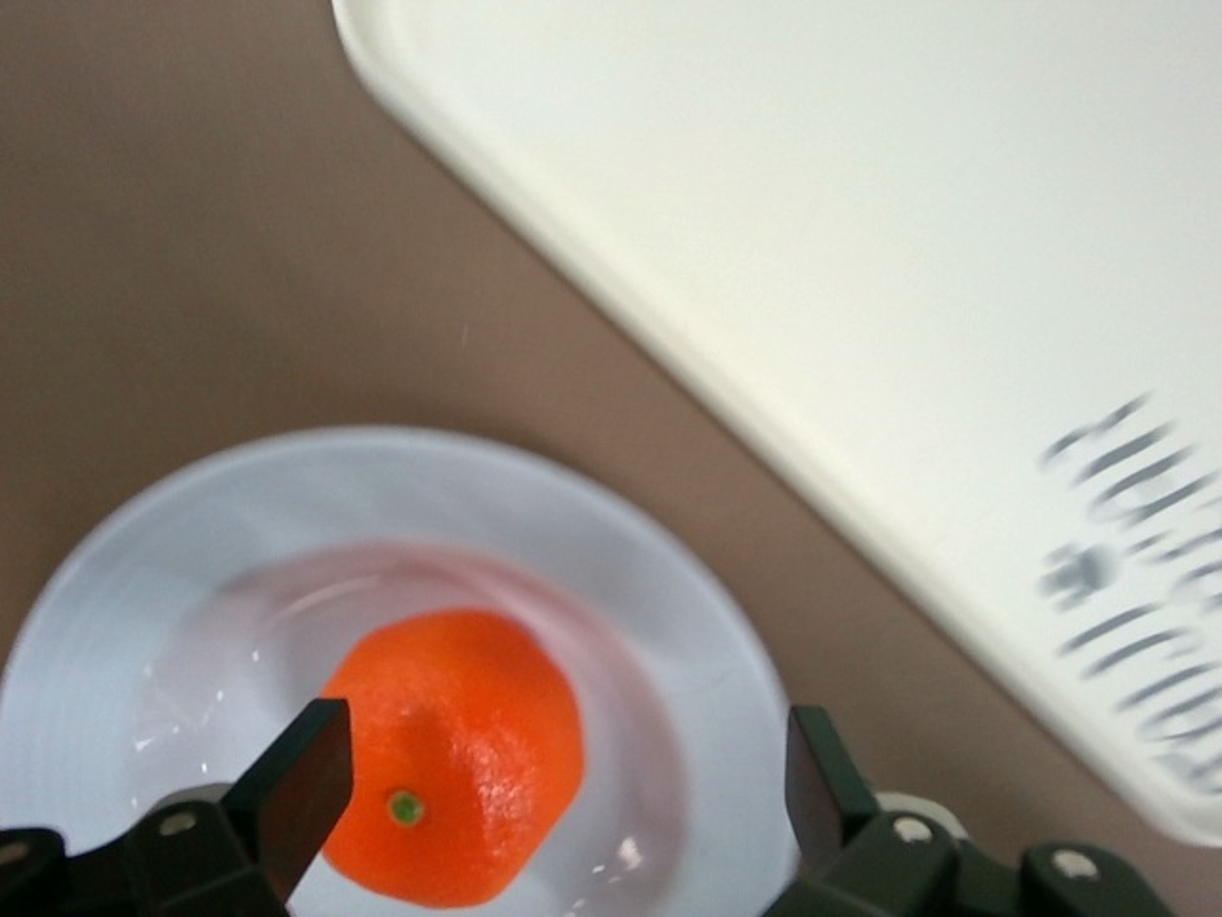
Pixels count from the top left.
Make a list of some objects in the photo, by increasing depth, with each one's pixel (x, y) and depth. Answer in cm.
orange tangerine: [466, 742], 17.1 cm
white plastic tray: [951, 270], 19.7 cm
white plate: [184, 633], 20.1 cm

